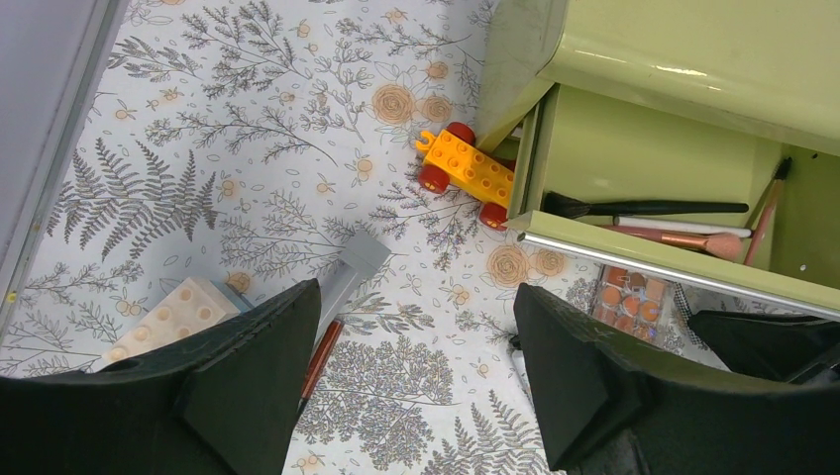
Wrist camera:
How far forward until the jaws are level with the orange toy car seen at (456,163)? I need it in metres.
0.202 m

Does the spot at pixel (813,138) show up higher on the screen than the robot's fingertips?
yes

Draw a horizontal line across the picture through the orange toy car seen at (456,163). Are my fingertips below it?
yes

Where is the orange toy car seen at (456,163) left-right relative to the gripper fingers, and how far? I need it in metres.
0.031 m right

